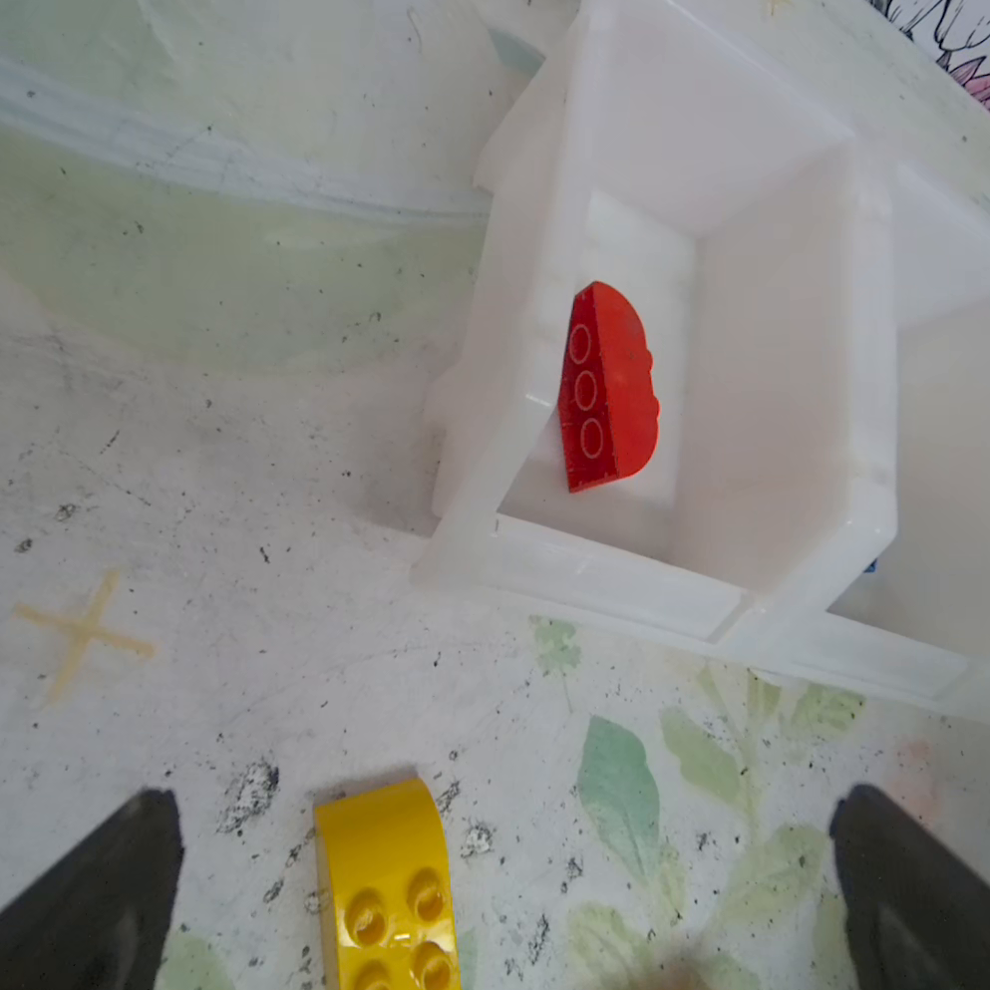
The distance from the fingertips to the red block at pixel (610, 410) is 15 centimetres.
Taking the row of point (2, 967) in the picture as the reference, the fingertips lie above it.
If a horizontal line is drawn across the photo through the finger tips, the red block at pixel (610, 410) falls above it.
